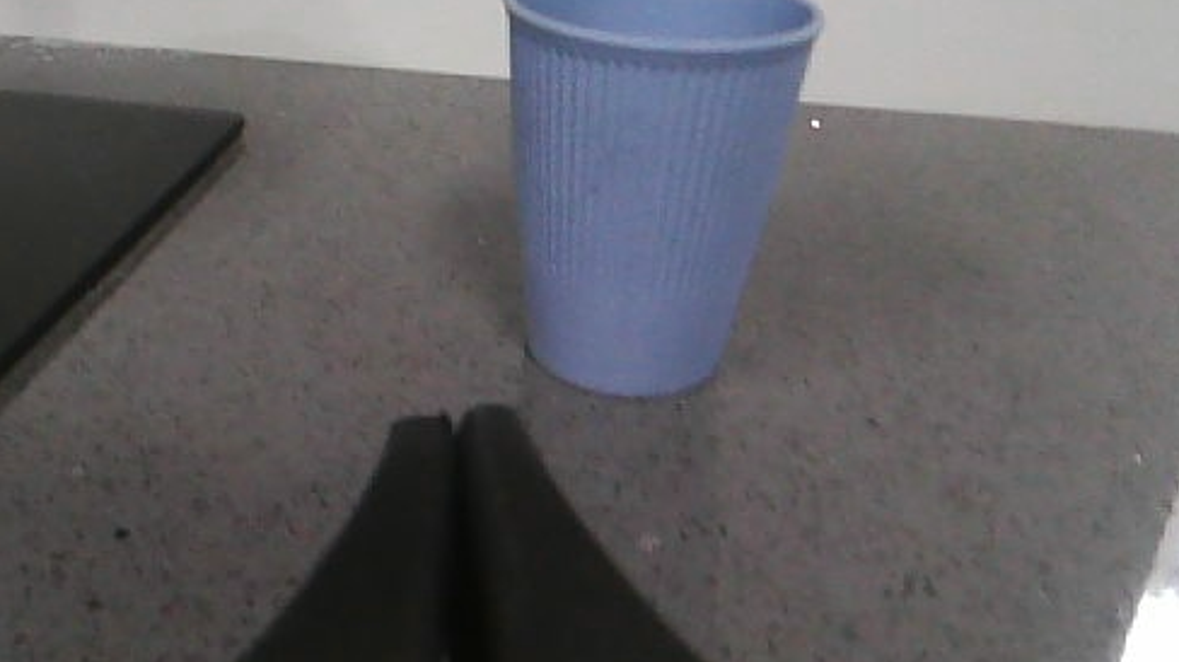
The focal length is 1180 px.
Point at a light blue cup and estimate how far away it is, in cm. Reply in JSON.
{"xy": [658, 179], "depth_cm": 28.8}
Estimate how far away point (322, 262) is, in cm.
39.4
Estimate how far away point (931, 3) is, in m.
0.541
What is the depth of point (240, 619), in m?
0.243
